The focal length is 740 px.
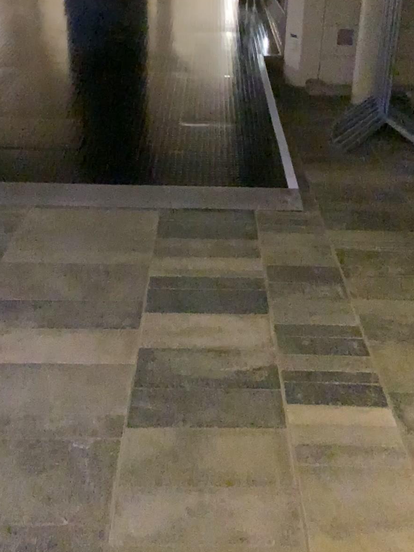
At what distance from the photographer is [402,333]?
8.34ft

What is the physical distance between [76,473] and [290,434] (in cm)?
58

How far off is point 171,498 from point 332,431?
1.66ft

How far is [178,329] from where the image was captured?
2.54 meters

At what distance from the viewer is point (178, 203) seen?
3553 mm

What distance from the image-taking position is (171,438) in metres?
2.05

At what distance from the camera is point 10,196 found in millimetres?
3581

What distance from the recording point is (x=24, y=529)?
1.74 meters

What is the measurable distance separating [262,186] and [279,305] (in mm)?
1226

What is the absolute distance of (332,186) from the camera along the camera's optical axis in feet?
12.6

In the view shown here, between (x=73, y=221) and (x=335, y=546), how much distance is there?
2.05m

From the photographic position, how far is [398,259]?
3.05 meters

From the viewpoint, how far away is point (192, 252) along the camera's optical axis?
308 centimetres

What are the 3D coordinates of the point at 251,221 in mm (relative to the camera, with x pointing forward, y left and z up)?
(3386, -203, 250)

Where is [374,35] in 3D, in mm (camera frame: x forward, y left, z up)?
(4641, -1054, 1516)

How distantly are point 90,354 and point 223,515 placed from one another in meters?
0.80

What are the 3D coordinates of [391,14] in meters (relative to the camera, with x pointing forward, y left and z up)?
(4.64, -1.17, 1.65)
